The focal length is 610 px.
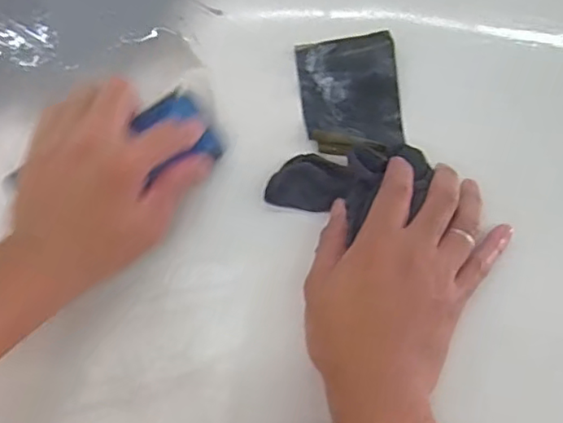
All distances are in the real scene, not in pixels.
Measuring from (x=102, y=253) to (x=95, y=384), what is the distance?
87 mm

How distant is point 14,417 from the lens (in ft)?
1.211

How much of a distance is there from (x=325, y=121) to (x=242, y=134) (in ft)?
0.205

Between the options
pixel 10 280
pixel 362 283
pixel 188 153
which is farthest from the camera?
pixel 188 153

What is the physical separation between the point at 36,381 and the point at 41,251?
9.3cm

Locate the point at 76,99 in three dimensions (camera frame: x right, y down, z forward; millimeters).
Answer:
(-131, -72, 385)

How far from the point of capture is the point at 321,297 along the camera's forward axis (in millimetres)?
371

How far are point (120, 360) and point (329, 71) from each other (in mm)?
262

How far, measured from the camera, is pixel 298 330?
39.4 centimetres

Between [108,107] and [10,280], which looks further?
[108,107]

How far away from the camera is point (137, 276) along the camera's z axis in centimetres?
40.6

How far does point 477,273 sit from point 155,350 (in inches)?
8.39

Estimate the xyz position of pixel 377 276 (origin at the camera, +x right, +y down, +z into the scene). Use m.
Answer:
(0.057, 0.039, 0.359)

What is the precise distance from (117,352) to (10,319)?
0.272 ft

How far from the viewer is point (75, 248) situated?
35.2cm

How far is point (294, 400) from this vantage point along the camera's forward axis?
0.378 meters

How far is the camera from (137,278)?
0.406 metres

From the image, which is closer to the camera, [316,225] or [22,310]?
[22,310]

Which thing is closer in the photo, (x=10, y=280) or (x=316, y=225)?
(x=10, y=280)

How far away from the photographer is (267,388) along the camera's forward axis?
1.261ft

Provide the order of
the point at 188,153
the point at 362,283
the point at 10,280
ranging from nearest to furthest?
the point at 10,280, the point at 362,283, the point at 188,153

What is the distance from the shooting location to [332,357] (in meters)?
0.355

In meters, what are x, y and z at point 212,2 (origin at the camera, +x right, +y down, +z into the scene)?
(-0.078, -0.237, 0.684)
